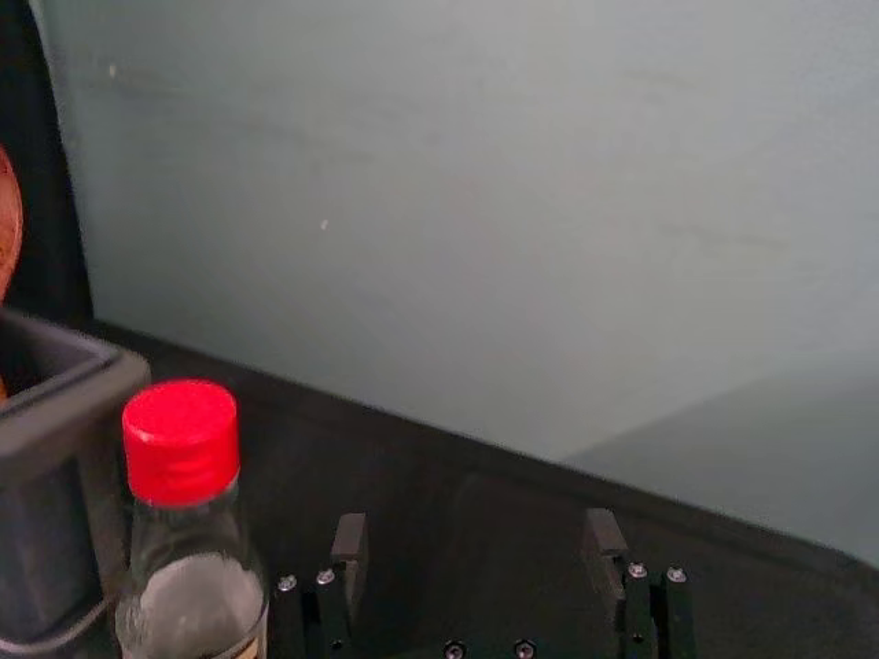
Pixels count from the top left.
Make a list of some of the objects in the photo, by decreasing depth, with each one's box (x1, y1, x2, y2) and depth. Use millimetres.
gray plastic bin: [0, 308, 150, 644], 178 mm
glass bottle red cap: [122, 379, 239, 507], 138 mm

